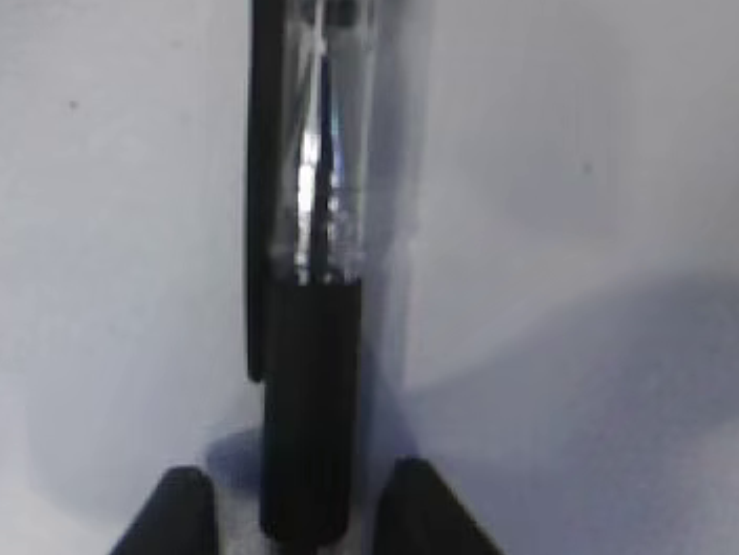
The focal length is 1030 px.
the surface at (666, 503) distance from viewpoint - 5 in.
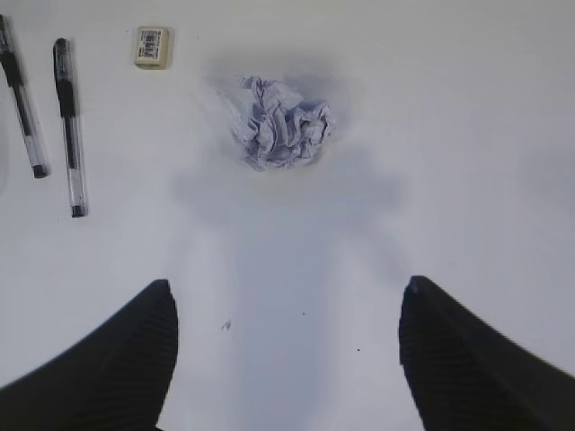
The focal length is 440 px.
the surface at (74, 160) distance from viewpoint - 14 in.
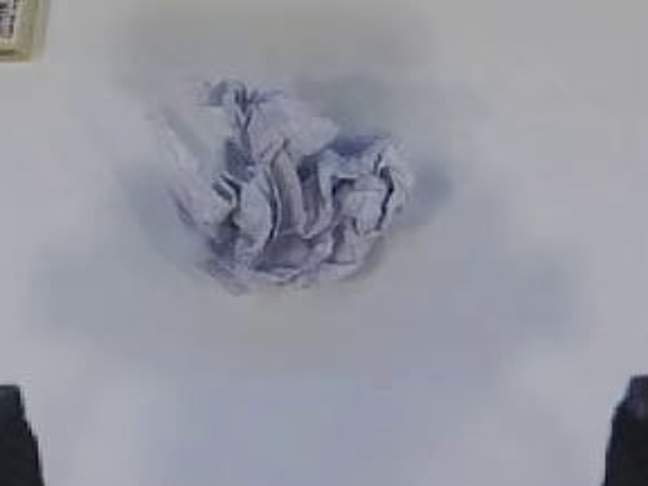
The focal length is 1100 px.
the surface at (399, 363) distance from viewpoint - 14 in.
